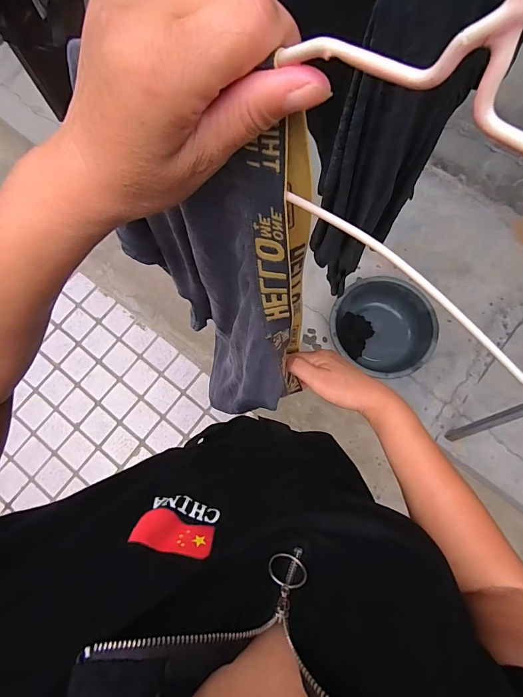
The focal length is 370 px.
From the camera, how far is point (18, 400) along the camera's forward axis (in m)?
1.479

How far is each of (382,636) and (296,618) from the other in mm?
50

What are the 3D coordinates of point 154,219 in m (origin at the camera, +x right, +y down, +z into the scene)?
(-0.098, -0.118, 0.337)

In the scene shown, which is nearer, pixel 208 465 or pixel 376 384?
pixel 208 465

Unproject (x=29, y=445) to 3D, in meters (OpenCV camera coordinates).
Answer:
(-0.915, 0.385, 1.464)

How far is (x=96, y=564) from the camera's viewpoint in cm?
20.2

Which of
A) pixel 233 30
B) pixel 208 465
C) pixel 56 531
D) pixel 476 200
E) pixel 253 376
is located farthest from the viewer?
pixel 476 200

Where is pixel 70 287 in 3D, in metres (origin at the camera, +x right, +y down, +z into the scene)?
(-0.815, -0.259, 1.579)

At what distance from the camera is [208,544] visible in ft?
0.757

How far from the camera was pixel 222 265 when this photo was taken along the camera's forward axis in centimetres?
30.5

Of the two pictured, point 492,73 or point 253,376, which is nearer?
point 492,73

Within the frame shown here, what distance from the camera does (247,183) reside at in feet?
0.647

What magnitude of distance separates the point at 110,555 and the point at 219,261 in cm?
21.4

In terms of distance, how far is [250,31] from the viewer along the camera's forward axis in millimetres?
120

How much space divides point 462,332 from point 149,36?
142.8 cm

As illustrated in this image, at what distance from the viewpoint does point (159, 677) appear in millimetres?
152

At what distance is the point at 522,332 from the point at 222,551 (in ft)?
4.969

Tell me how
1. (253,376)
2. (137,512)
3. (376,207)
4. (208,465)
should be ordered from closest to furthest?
(137,512), (208,465), (253,376), (376,207)

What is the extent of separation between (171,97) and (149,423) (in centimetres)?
144.2

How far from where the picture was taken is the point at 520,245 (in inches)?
56.51

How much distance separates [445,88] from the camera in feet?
1.576

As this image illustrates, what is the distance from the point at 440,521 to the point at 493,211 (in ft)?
5.069

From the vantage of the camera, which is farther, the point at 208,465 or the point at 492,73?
the point at 208,465
